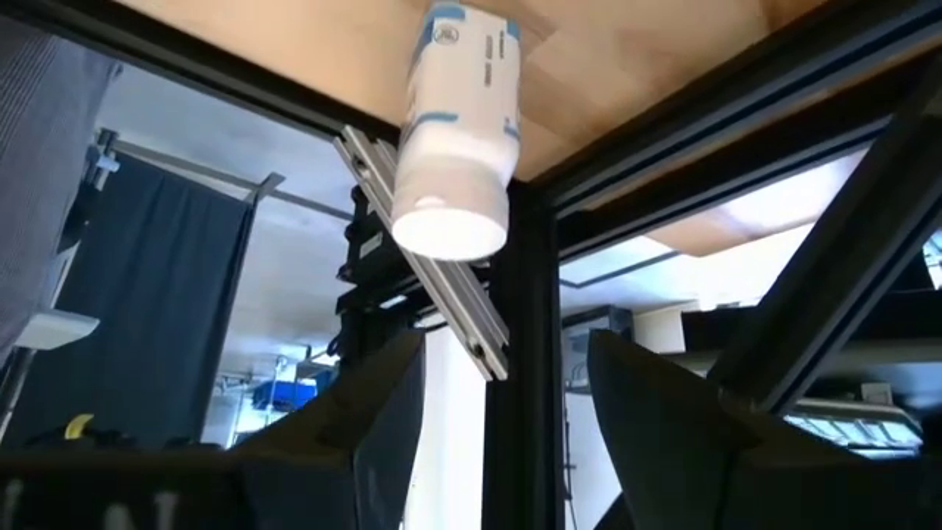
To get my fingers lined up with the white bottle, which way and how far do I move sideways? Left: 14 mm.
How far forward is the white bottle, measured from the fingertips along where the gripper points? Approximately 57 mm.
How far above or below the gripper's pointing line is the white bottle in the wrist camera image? Up: 38 mm.
